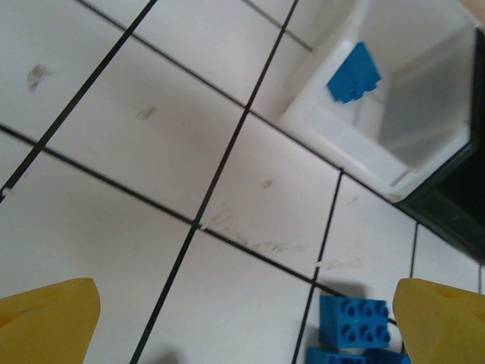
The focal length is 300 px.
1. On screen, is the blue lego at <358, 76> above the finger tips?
Yes.
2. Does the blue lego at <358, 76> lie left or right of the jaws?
Right, no doubt.
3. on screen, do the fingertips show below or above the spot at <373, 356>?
In the image, the fingertips are above the spot at <373, 356>.
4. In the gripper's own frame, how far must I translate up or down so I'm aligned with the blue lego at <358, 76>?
The gripper should go 0.042 m up.
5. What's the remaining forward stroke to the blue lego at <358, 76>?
About 0.199 m.
